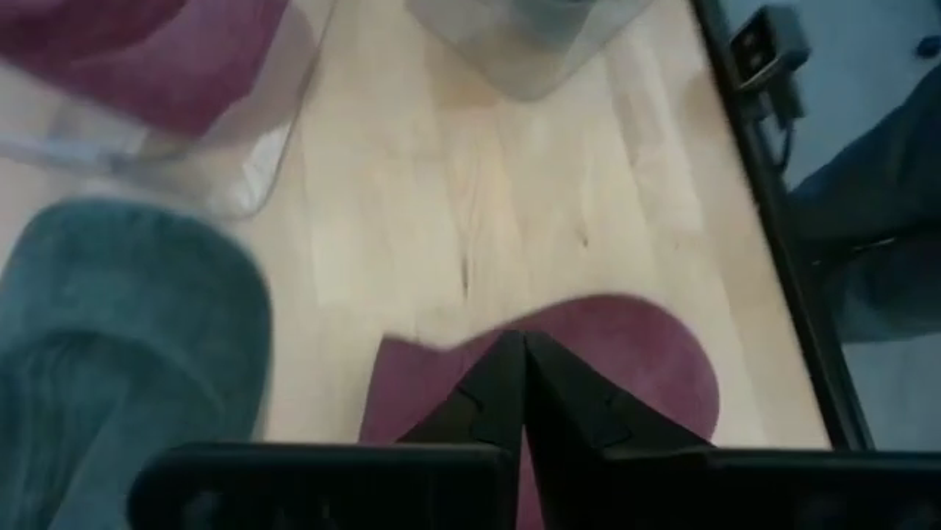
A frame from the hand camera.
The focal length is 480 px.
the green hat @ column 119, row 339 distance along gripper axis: 4.5 in
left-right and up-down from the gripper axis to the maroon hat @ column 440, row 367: 1.3 in left, 4.0 in down
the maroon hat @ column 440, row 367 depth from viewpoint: 11.5 in
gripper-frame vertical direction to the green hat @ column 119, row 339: down
